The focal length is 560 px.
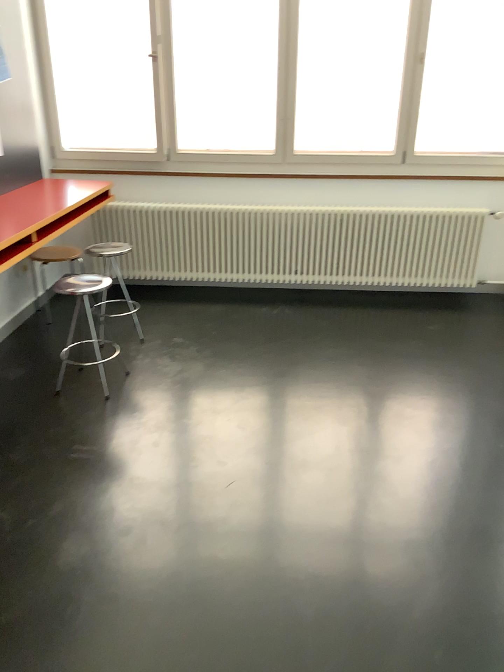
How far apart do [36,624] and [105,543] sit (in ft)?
1.17

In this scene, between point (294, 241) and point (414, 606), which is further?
point (294, 241)

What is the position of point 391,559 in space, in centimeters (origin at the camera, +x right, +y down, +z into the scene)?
(50, 81, 197)

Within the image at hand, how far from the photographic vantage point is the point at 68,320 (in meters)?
3.86

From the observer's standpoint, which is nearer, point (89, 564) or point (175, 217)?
point (89, 564)

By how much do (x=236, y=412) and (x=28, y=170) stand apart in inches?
85.6

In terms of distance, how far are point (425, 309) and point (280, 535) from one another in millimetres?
2526

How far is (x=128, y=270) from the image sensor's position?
14.8 feet

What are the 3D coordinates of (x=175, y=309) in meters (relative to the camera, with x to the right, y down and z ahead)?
(-0.55, -0.14, 4.12)

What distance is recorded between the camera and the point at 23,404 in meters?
2.91

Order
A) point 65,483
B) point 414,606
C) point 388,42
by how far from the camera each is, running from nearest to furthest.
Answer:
point 414,606
point 65,483
point 388,42

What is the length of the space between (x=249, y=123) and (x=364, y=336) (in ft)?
6.14

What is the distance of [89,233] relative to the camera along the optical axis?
435cm

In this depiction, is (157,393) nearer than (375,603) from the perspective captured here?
No

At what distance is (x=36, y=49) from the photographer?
3.84m

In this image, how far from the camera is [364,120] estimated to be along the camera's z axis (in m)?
4.21

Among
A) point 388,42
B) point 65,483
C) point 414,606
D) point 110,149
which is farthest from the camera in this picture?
point 110,149

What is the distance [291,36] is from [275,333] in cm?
209

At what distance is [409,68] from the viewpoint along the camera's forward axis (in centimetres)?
394

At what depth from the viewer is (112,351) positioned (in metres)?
3.46

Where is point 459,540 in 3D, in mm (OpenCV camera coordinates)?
(765, 779, 2049)

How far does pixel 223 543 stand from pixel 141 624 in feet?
1.35

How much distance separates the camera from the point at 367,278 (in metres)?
4.39
